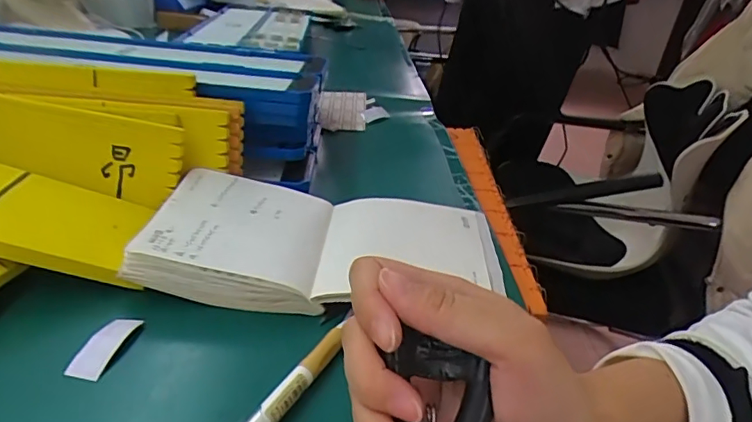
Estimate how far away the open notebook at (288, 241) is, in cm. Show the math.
Edges: (135, 236), (504, 293)
Real span ≈ 27.2 cm
Apparent span = sqrt((504 - 135)^2 + (293 - 236)^2) = 373 px
Focal length ≈ 520 px
Distance from the camera = focal length * real span / apparent span = 520 * 27.2 / 373 = 37.9 cm
